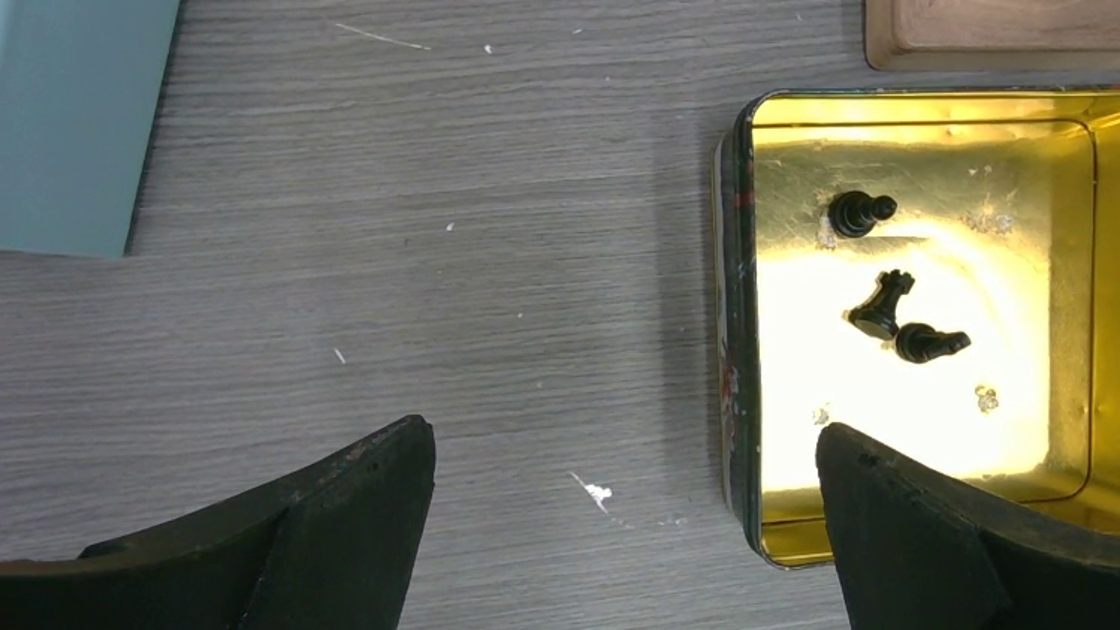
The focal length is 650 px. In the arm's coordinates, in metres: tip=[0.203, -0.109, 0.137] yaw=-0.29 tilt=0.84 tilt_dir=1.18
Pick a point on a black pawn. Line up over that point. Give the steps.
Black pawn: at (856, 210)
Going straight down, the gripper lands at: (597, 390)
Error right in the image: about 0.104 m
Error up in the image: about 0.074 m
Image right, in the arm's axes = (cos(yaw), sin(yaw)) = (cos(-0.29), sin(-0.29)) = (0.958, -0.286)
Image up, in the arm's axes = (-sin(yaw), cos(yaw)) = (0.286, 0.958)
Move = error right * image right + error up * image up = 0.104 * (0.958, -0.286) + 0.074 * (0.286, 0.958) = (0.121, 0.041) m
New position = tip + move = (0.203, -0.109) + (0.121, 0.041) = (0.324, -0.068) m
Distance to move = sqrt(0.121^2 + 0.041^2) = 0.128 m
Lined up before the move (within 0.02 m)? 0.128 >= 0.02, so no
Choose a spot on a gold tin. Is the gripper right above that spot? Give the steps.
Gold tin: at (1041, 180)
Going straight down, the gripper lands at: (597, 390)
Error right in the image: about 0.193 m
Error up in the image: about 0.090 m
Image right, in the arm's axes = (cos(yaw), sin(yaw)) = (cos(-0.29), sin(-0.29)) = (0.958, -0.286)
Image up, in the arm's axes = (-sin(yaw), cos(yaw)) = (0.286, 0.958)
Move = error right * image right + error up * image up = 0.193 * (0.958, -0.286) + 0.090 * (0.286, 0.958) = (0.211, 0.031) m
New position = tip + move = (0.203, -0.109) + (0.211, 0.031) = (0.414, -0.078) m
Distance to move = sqrt(0.211^2 + 0.031^2) = 0.213 m
Lined up (within 0.02 m)? 0.213 >= 0.02, so no
